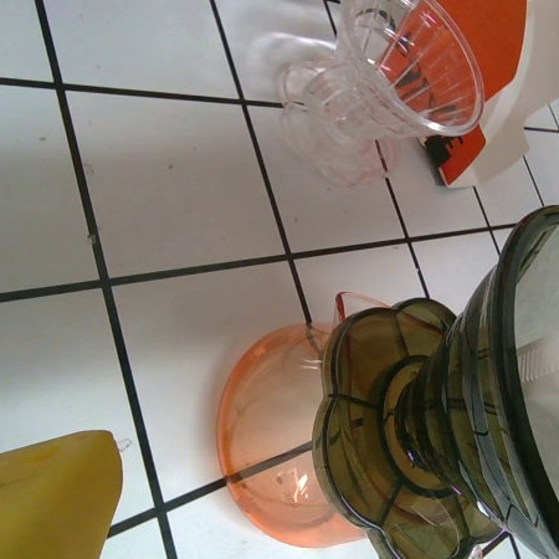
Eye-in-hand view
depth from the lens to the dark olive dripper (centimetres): 15.3
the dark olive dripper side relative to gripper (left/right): right
